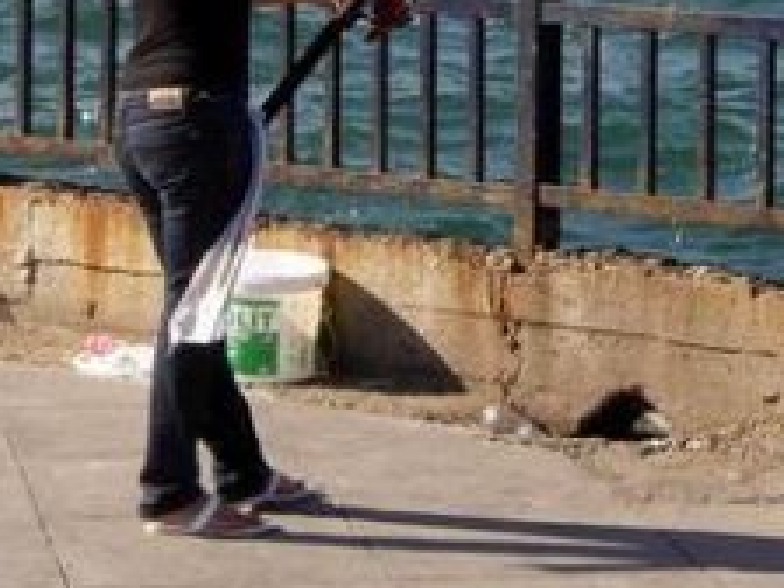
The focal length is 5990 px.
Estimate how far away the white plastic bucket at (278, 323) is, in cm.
1307.5
